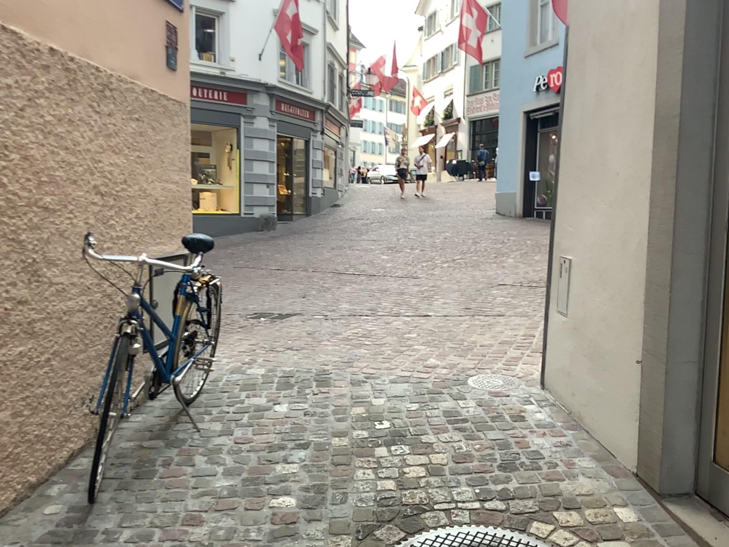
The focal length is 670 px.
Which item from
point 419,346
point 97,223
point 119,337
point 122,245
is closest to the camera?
point 119,337

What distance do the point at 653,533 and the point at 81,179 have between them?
9.00 feet

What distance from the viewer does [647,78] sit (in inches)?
102

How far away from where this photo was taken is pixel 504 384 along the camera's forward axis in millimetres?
3758

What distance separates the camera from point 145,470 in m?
2.86

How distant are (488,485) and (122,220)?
2.23 m

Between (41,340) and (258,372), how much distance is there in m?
1.54

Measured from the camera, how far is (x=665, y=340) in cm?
248

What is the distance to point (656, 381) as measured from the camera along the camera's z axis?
2.50 meters

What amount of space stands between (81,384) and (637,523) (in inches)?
94.9

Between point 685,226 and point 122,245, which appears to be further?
point 122,245

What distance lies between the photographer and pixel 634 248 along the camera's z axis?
2.69 m

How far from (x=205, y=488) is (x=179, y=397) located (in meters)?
0.85

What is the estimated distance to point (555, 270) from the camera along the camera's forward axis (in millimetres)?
3540

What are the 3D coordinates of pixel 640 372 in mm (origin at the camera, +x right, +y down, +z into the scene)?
(1074, 383, 2598)

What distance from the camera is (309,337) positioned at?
4.82 m

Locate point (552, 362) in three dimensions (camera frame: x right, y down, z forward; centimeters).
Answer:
(100, 47, 356)

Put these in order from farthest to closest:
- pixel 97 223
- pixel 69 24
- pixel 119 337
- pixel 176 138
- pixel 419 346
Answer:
pixel 419 346 > pixel 176 138 > pixel 97 223 > pixel 69 24 > pixel 119 337

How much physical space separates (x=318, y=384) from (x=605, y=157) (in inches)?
78.2

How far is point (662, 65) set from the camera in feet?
7.94

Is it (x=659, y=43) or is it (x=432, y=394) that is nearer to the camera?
(x=659, y=43)

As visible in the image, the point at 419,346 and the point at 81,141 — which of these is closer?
the point at 81,141

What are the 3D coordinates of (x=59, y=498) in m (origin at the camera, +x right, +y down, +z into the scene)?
(-1.18, 0.87, 2.62)
